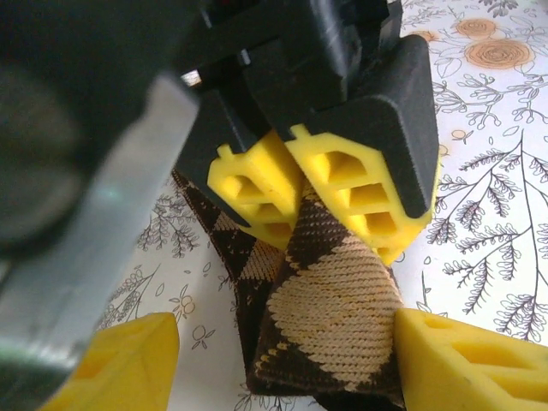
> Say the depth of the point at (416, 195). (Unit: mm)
77mm
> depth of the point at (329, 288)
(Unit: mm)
88mm
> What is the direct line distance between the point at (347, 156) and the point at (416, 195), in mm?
18mm
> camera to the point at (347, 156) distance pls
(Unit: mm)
81mm
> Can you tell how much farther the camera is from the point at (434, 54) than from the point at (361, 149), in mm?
167mm
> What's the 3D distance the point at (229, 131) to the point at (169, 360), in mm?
64mm
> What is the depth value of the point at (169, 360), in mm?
91mm
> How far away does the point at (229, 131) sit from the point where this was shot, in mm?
80mm
